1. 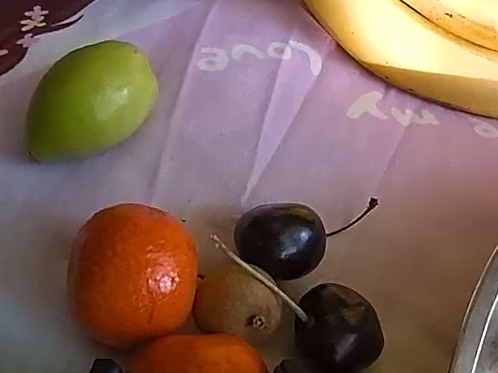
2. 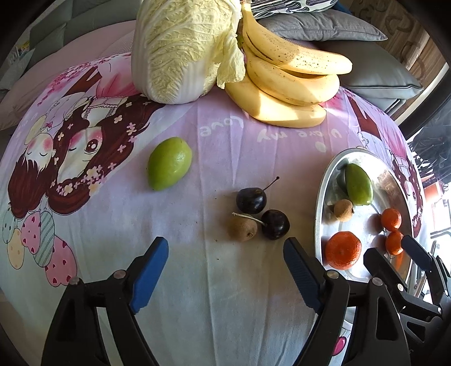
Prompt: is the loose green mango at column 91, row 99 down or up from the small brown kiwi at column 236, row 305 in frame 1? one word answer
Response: up

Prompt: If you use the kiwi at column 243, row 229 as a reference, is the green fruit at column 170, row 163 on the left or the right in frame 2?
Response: left

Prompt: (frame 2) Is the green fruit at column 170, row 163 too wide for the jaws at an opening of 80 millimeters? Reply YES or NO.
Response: NO

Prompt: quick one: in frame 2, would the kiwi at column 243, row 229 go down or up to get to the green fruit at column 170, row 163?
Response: up

